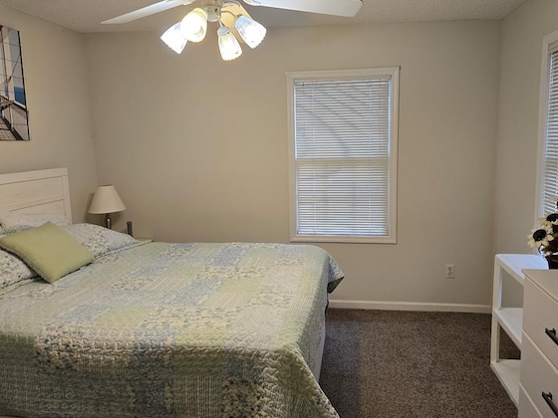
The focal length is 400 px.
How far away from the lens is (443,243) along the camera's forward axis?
3444 mm

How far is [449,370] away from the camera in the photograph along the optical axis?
2.60 m

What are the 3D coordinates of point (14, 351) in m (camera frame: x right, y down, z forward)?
(-1.11, 0.60, 1.72)

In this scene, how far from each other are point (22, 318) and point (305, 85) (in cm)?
263

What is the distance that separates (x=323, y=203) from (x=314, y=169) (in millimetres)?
319

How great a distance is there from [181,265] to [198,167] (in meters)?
1.32

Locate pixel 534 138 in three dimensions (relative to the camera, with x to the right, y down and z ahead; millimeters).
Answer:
(1724, -474, 2616)

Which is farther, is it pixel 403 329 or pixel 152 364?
pixel 403 329

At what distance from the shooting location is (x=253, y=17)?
10.2 feet

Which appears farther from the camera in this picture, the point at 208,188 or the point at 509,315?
the point at 208,188

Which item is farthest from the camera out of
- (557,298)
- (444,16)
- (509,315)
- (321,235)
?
(321,235)

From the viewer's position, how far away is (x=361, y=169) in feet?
11.4

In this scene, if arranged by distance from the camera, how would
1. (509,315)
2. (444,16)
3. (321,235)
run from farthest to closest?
(321,235) → (444,16) → (509,315)

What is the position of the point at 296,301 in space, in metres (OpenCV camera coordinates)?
(0.09, 0.44, 1.93)

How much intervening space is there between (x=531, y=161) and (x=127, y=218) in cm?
343

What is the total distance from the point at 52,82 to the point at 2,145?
0.74 meters

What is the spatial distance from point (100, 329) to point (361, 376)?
165cm

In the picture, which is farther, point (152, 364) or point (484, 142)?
point (484, 142)

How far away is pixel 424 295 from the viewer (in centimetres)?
354

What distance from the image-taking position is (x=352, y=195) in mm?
3543

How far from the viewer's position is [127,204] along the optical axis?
3837mm

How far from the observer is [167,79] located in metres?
3.58

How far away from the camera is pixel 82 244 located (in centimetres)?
269
